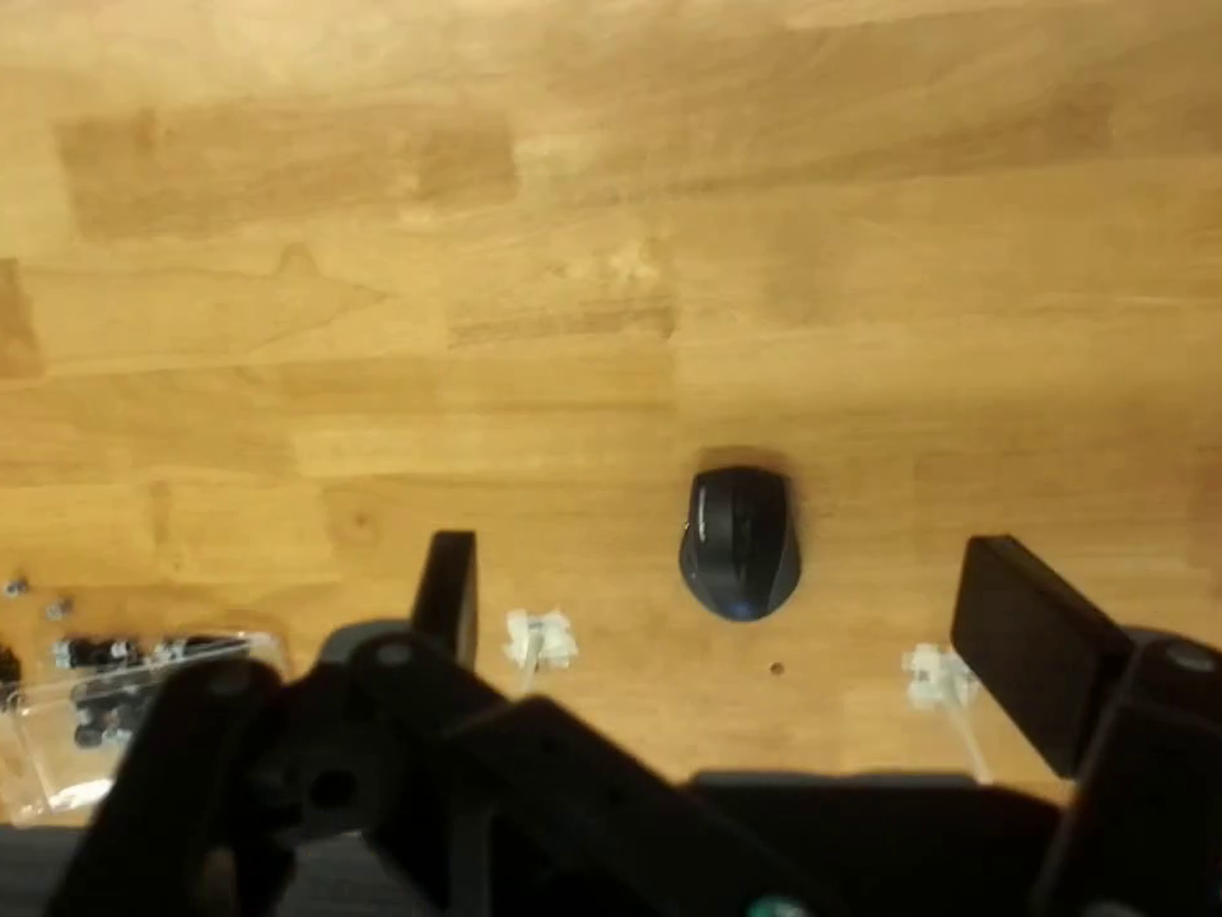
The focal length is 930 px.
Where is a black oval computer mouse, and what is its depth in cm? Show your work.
Location: (737, 547)
Opposite edges: (740, 465), (740, 622)
Size in the image = 622 − 465 = 157 px
Physical size ≈ 9.2 cm
Distance = focal length × physical size ÷ size in the image = 930 × 9.2 ÷ 157 = 54.5 cm
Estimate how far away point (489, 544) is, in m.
0.600
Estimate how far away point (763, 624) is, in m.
0.590
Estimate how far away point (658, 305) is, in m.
0.528
